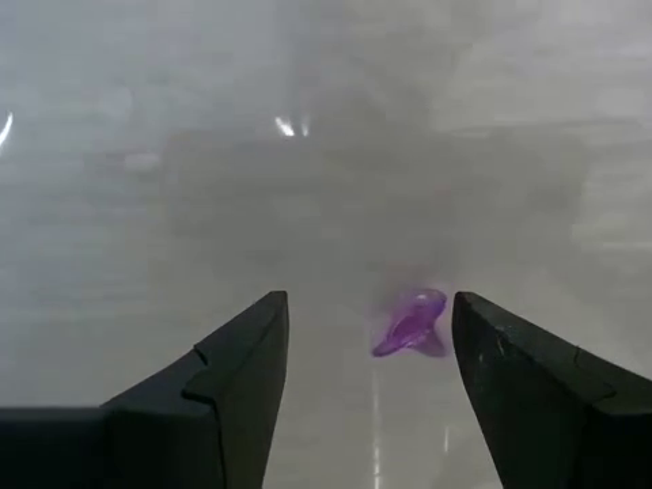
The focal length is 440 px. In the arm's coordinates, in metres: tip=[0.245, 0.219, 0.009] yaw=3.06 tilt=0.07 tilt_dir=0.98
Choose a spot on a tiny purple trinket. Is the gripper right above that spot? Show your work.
Tiny purple trinket: pixel (419, 310)
Where the gripper would land: (380, 297)
Error right in the picture ≈ 0.010 m
Error up in the picture ≈ -0.003 m
Picture right, in the arm's axes = (cos(yaw), sin(yaw)) = (cos(3.06), sin(3.06)) = (-0.997, 0.082)
Picture up, in the arm's axes = (-sin(yaw), cos(yaw)) = (-0.082, -0.997)
Move = error right × picture right + error up × picture up = 0.010 × (-0.997, 0.082) + (-0.003) × (-0.082, -0.997) = (-0.010, 0.004) m
Goal = tip + move = (0.245, 0.219) + (-0.010, 0.004) = (0.235, 0.223) m
Length of the move = √((-0.010)² + 0.004²) = 0.011 m
Lined up (within 0.02 m)? 0.011 < 0.02, so yes
